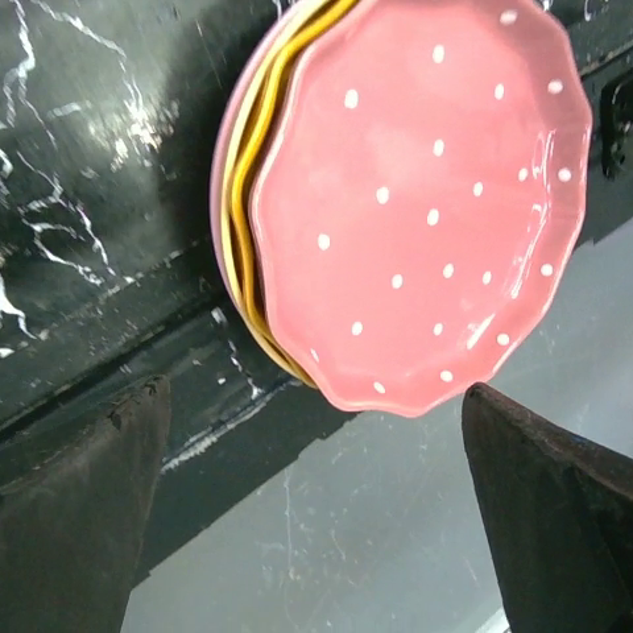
(1) Which way, and how far, should the hand shift sideways to be centered on the pink plate located at 420,190? Roughly is fine.
Solution: 47 mm to the right
